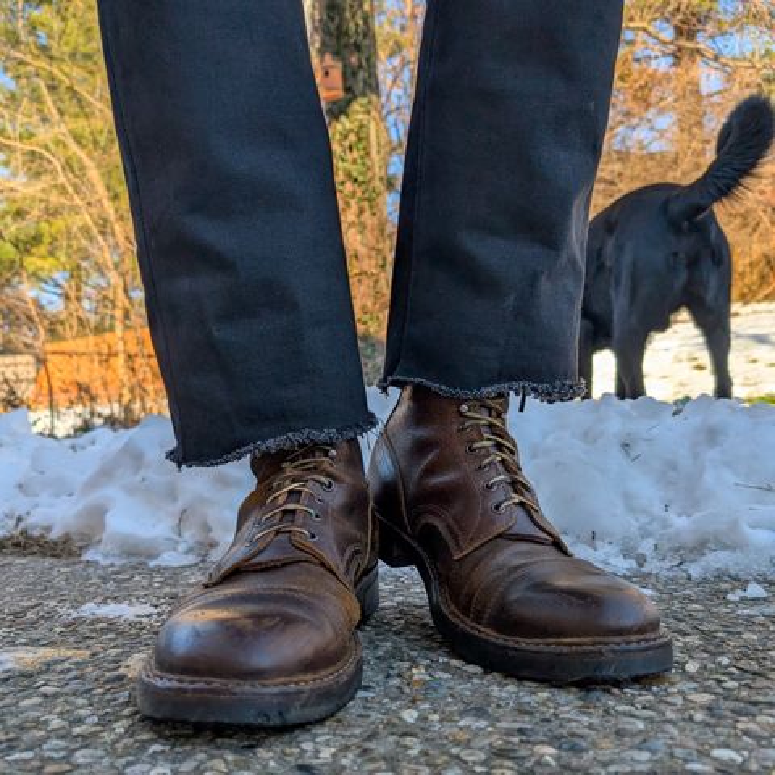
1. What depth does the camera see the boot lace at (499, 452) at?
82.3 centimetres.
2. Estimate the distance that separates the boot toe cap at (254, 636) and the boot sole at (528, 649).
15.6 centimetres.
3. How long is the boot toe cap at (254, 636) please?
9.8 centimetres.
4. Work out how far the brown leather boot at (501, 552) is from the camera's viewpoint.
78.0 centimetres.
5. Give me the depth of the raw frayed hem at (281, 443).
77.0 centimetres.
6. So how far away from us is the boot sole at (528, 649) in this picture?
74.0 centimetres.
